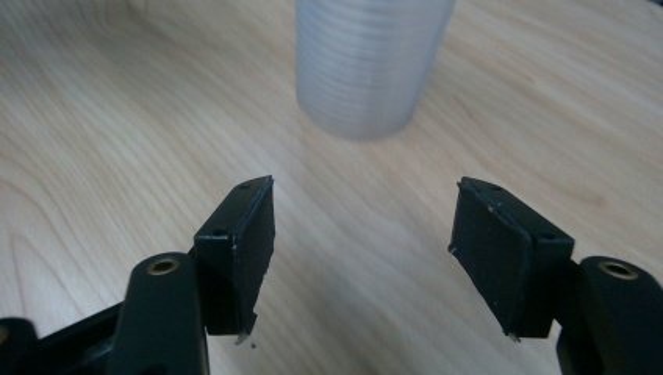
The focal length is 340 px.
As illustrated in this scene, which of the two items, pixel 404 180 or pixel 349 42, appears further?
pixel 404 180

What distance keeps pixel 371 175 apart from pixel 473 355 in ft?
0.293

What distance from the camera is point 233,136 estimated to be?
0.587 ft

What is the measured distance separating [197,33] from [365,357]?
0.217 meters

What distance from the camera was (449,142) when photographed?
189 mm

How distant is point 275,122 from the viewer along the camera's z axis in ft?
0.613

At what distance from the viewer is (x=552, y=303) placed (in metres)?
0.072

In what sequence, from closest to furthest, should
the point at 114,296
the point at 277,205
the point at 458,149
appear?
the point at 114,296, the point at 277,205, the point at 458,149

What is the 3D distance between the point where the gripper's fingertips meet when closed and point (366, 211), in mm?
49

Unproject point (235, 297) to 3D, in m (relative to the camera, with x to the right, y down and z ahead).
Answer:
(-0.020, 0.023, 0.072)

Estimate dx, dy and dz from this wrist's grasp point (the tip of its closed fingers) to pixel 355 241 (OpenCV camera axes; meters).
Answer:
(0.002, 0.016, 0.040)

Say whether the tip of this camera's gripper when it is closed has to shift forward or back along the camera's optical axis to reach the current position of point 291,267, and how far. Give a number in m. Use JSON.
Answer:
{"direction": "forward", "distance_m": 0.031}

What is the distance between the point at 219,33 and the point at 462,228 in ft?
0.676

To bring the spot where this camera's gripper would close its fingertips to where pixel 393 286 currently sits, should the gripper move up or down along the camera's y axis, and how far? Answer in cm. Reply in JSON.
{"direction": "down", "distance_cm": 3.3}

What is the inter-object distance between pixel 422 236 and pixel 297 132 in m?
0.085

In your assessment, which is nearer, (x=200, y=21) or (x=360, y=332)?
(x=360, y=332)

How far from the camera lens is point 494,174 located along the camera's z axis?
18.0cm

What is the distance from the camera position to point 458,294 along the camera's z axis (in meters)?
0.143

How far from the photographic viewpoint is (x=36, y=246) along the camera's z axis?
13.9 centimetres

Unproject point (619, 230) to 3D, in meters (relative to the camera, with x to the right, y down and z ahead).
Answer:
(0.144, 0.021, 0.167)

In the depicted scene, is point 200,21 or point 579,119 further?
point 200,21

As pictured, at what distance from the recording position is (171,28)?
224 mm

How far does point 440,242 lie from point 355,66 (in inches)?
3.43

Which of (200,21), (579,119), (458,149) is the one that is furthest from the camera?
(200,21)

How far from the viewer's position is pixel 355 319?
13.4 cm

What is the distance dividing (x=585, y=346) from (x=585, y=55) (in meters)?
0.265

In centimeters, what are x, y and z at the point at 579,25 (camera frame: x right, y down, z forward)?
(19.9, -13.0, 26.9)
